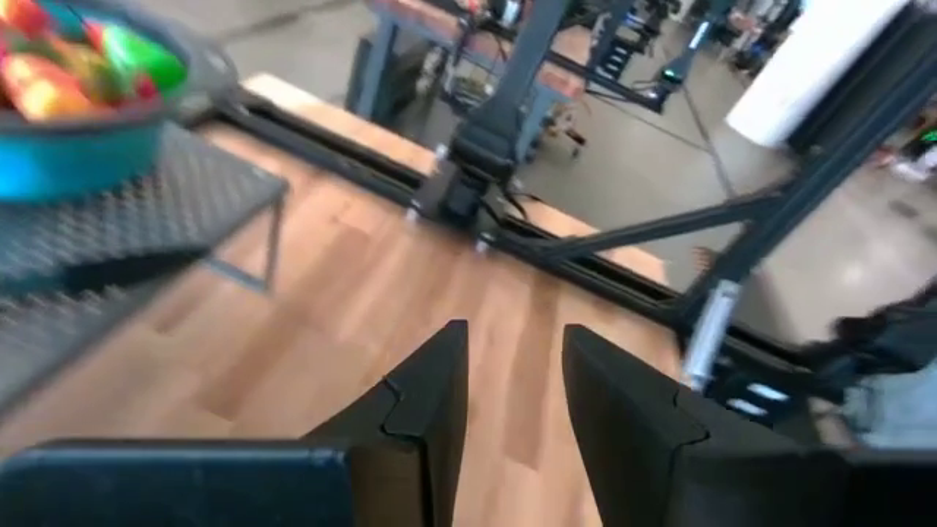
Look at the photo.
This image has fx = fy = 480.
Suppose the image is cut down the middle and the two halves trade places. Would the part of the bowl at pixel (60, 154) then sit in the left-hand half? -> no
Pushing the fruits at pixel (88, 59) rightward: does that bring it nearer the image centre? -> yes
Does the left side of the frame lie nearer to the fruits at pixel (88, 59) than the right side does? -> yes
